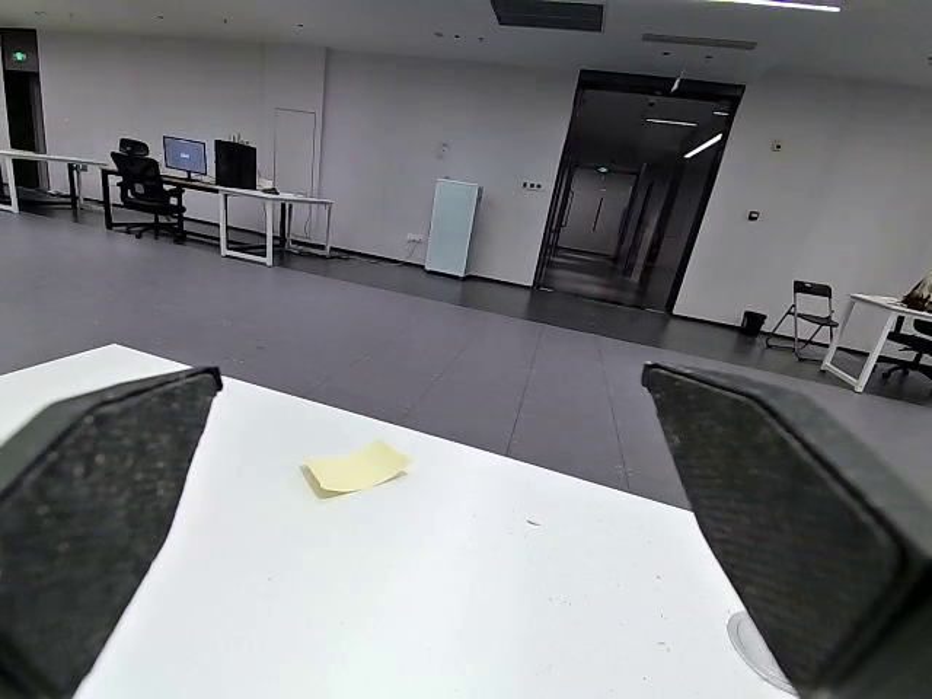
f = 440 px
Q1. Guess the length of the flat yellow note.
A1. 10.2 cm

